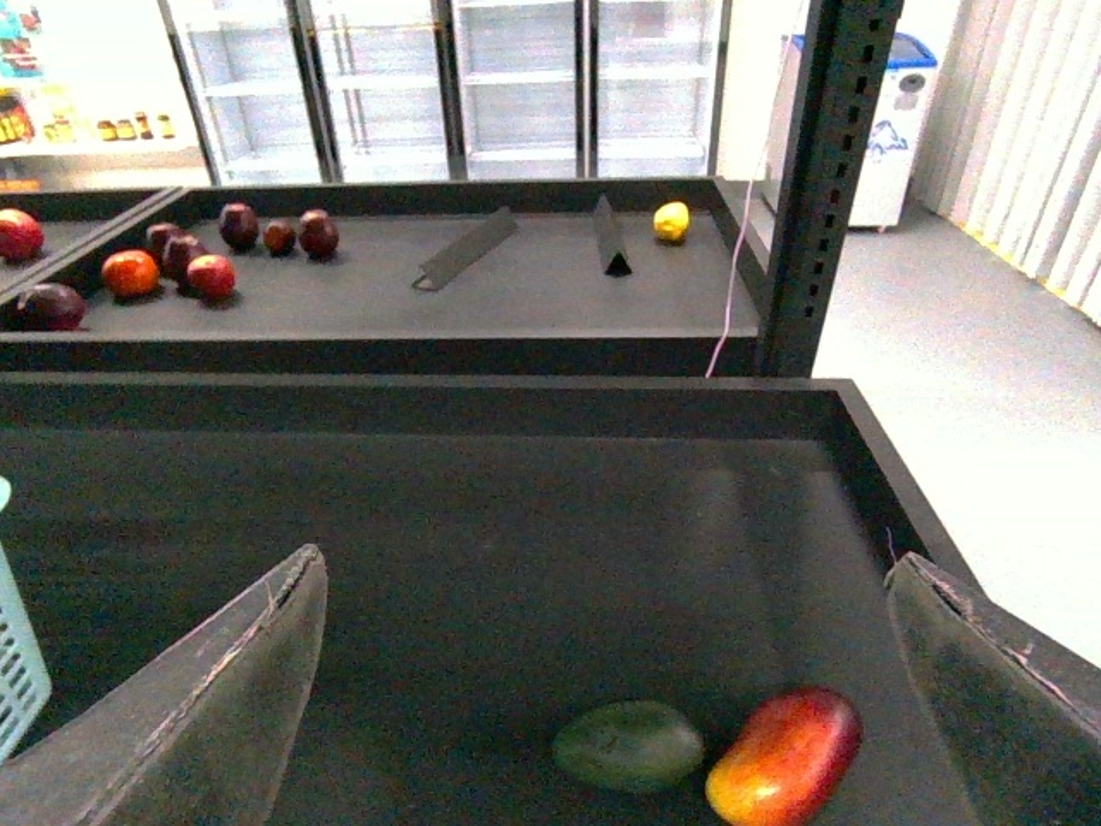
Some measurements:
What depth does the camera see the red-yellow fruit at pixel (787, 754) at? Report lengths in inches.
It's roughly 16.9 inches from the lens.
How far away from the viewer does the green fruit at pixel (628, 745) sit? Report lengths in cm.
44.1 centimetres.
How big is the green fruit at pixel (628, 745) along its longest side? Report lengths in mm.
Roughly 100 millimetres.
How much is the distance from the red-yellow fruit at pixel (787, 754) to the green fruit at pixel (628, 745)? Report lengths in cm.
About 9.9 centimetres.
